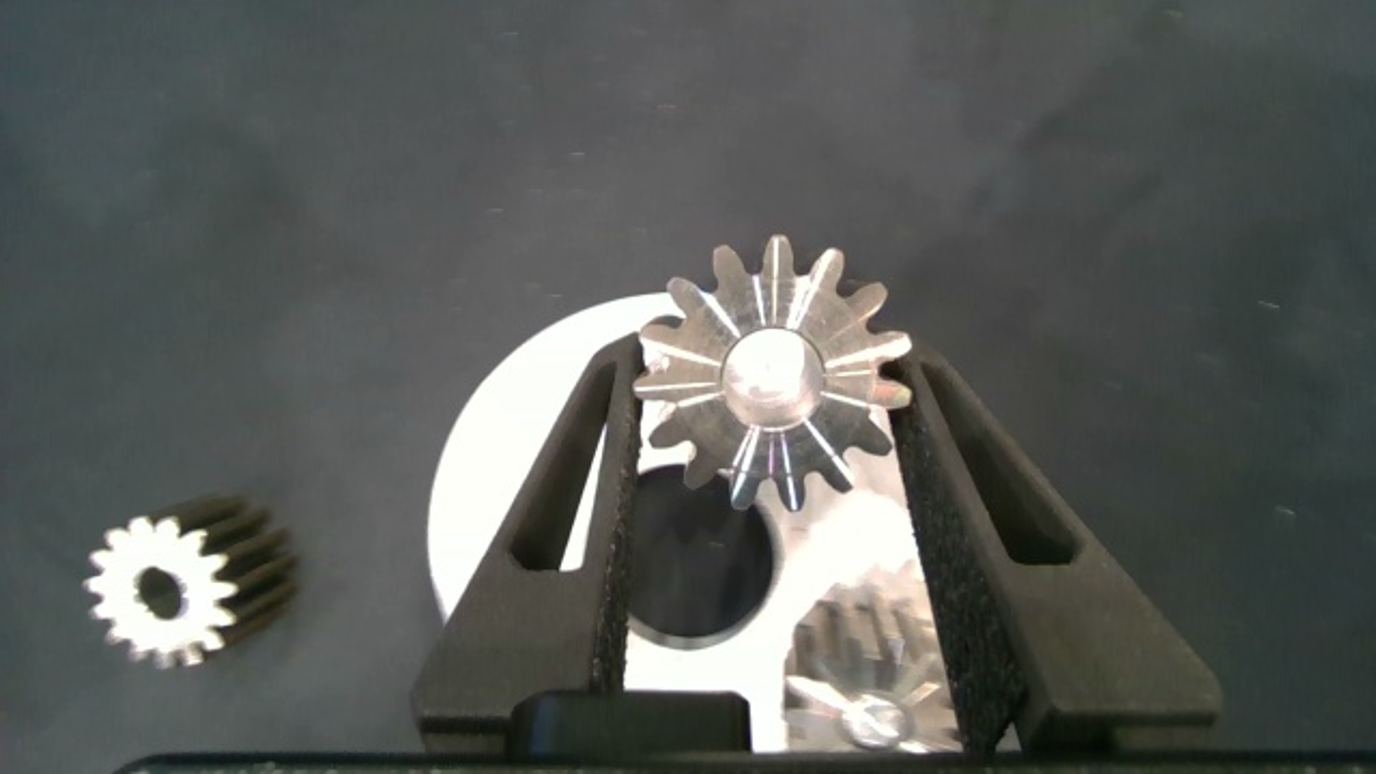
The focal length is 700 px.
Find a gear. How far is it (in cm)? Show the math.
Position in the image: (770, 385)
Edge pixels: (769, 477), (778, 236)
Size in pixels = √((778 - 769)² + (477 - 236)²) = 241 px
Actual size ≈ 3.7 cm
Depth = focal length × actual size / size in pixels = 700 × 3.7 / 241 = 10.7 cm
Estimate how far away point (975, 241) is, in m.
0.172
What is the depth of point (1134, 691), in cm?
6.4
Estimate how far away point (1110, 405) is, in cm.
17.2
